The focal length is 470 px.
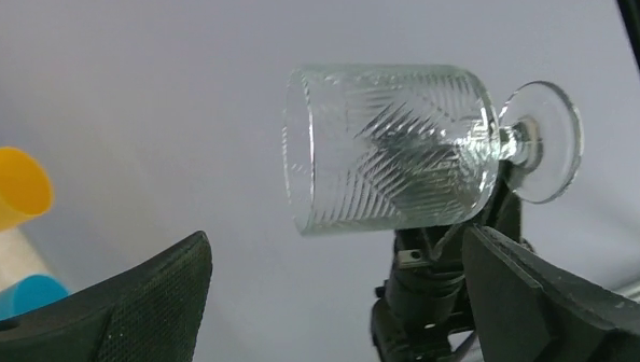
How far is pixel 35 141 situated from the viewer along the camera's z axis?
748mm

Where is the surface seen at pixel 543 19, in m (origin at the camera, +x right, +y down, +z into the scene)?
(0.325, -0.234, 0.655)

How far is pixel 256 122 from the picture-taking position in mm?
730

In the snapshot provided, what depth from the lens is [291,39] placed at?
0.693m

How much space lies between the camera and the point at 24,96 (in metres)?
0.730

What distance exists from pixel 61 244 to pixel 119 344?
79.7 centimetres

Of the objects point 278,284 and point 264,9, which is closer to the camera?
point 264,9

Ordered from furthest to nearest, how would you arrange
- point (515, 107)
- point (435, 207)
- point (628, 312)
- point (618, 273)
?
1. point (618, 273)
2. point (515, 107)
3. point (435, 207)
4. point (628, 312)

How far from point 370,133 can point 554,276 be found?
0.297ft

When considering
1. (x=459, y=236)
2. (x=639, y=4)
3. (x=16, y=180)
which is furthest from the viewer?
(x=639, y=4)

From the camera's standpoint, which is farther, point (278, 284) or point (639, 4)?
point (639, 4)

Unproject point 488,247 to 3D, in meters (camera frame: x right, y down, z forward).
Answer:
(0.045, 0.018, 0.121)

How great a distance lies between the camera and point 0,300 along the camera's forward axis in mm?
454

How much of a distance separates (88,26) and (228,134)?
0.256 m

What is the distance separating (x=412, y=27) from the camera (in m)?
0.674

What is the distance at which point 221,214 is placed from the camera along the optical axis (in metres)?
0.772

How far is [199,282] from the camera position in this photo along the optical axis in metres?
0.134

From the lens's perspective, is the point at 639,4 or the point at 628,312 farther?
the point at 639,4

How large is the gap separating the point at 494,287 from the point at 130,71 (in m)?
0.711

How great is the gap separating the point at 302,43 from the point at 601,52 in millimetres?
444

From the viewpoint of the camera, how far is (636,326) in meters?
0.067

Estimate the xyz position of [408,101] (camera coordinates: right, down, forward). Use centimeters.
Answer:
(3.4, -3.0, 17.6)

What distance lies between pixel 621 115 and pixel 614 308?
74.4 cm
